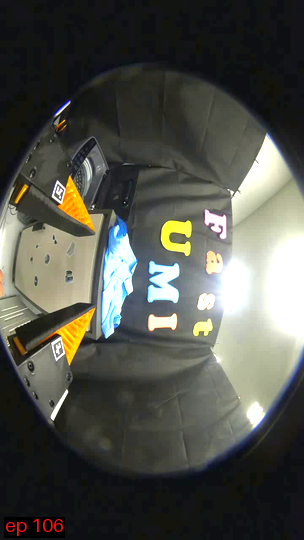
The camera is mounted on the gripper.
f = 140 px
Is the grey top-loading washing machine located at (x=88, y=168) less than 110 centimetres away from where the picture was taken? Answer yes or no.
yes

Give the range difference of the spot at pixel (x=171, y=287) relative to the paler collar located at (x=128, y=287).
59.1 centimetres

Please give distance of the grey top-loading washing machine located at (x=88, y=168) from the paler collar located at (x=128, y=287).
73.1 centimetres

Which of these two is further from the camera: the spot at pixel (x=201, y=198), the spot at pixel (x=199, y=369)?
the spot at pixel (x=201, y=198)

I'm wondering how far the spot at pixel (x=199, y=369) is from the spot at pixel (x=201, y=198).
158.9 centimetres

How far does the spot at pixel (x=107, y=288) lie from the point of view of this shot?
41.1 centimetres

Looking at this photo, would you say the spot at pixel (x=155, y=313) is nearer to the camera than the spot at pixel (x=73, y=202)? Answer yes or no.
no

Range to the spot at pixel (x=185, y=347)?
117.5 centimetres

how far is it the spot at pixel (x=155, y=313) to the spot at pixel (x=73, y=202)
117.7 centimetres

